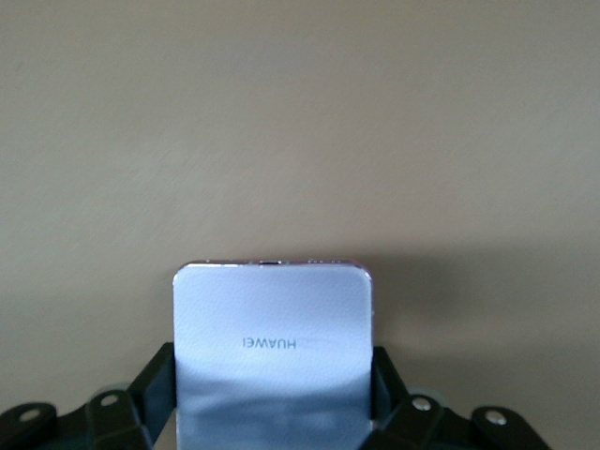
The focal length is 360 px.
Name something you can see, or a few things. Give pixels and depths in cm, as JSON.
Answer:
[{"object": "phone", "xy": [273, 323], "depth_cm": 13.3}]

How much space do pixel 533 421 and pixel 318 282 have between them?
12.3 centimetres

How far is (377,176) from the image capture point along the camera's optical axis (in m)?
0.16

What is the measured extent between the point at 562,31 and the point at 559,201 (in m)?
0.08

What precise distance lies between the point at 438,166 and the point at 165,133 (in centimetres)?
12.6

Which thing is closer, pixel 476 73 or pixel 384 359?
pixel 384 359

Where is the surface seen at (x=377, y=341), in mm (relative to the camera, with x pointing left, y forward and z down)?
(-34, 163, 52)

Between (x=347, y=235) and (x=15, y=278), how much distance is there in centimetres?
15.5

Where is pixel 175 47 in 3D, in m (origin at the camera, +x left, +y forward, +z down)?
(0.059, 0.167, -0.083)

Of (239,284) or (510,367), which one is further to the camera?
(510,367)

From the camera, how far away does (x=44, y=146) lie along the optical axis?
0.551 feet

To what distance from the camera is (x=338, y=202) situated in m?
0.16

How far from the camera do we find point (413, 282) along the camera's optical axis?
16.3cm

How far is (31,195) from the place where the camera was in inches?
6.61

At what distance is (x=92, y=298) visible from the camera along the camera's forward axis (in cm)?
16.6

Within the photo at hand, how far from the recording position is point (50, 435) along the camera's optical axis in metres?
0.10

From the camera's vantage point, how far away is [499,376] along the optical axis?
0.16 meters
